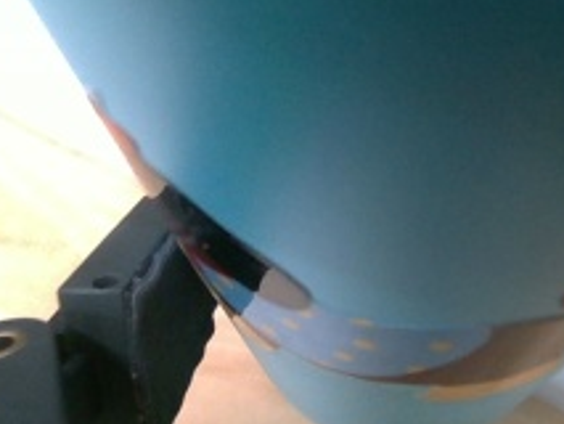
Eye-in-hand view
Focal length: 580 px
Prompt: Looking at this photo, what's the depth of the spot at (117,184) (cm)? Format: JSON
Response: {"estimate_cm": 21.7}

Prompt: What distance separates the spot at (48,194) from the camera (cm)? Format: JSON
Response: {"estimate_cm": 21.6}

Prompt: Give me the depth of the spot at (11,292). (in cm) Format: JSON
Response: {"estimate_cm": 19.5}

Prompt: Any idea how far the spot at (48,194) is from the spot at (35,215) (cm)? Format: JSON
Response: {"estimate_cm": 0.9}

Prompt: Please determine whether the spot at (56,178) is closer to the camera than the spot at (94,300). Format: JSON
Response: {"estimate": false}

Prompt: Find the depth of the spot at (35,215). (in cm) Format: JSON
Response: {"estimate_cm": 21.1}

